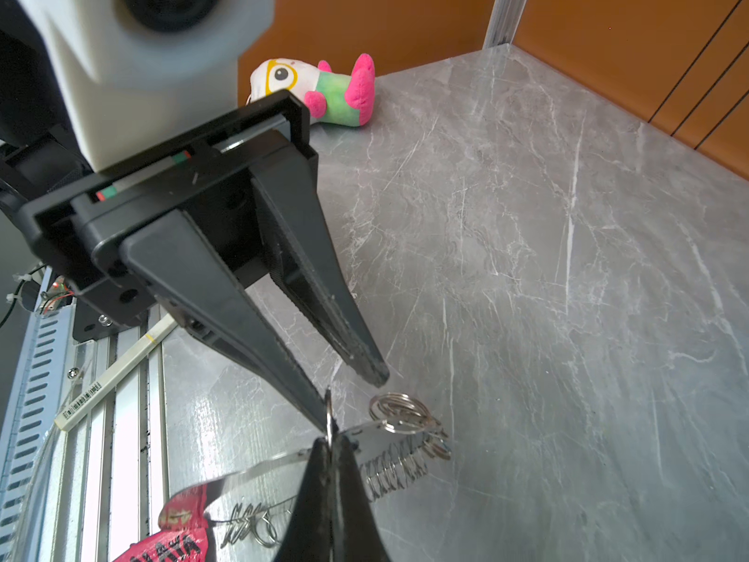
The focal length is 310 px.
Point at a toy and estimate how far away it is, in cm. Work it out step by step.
Location: (337, 96)
Edge pixels: (251, 89), (374, 89)
Apparent size = 374 − 251 = 123 px
Actual size ≈ 17.7 cm
Depth = focal length × actual size ÷ apparent size = 310 × 17.7 ÷ 123 = 44.6 cm
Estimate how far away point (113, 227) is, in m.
0.088
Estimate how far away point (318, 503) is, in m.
0.069
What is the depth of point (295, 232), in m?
0.101
